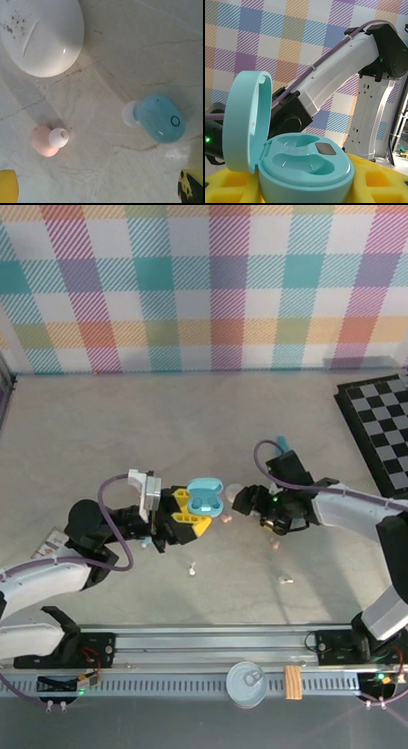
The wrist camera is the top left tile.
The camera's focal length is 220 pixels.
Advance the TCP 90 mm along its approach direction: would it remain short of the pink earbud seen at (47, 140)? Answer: Nope
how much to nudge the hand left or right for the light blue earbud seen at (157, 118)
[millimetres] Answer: Looks like 24 mm to the right.
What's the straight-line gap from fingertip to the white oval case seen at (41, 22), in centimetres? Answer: It measures 7.2 cm.
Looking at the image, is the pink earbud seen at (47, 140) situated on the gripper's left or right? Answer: The answer is left.
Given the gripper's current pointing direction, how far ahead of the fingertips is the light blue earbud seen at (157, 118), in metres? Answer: 0.006 m more.
